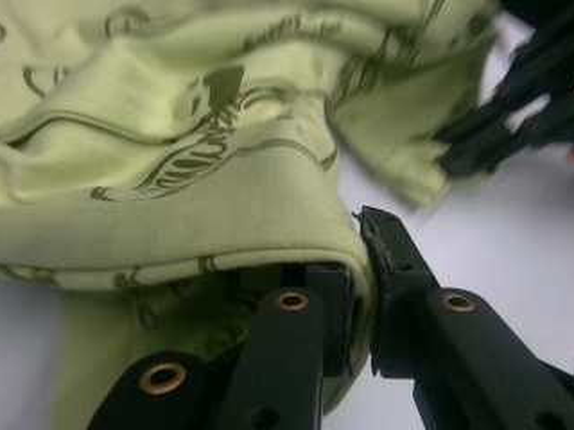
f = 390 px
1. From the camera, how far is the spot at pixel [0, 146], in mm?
The depth is 127 mm.
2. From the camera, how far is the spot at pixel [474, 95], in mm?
The depth is 213 mm.
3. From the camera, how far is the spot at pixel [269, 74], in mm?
The depth is 174 mm.
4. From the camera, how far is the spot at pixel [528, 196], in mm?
The depth is 250 mm.
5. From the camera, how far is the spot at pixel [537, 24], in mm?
The depth is 190 mm.
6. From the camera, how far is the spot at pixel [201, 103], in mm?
The depth is 174 mm.
